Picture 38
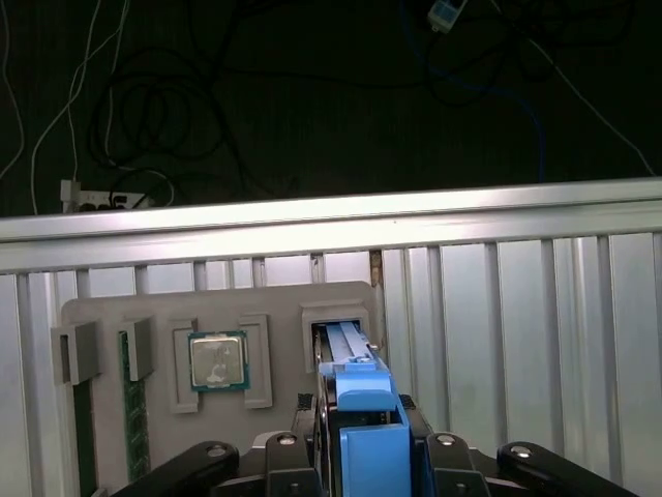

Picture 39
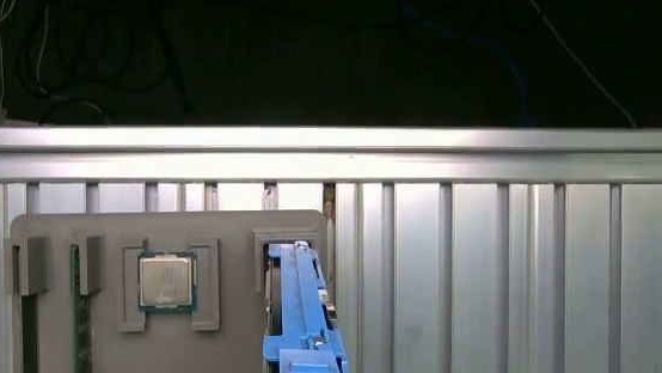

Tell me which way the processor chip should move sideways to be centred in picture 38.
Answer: right
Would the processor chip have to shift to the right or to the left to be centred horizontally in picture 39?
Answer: right
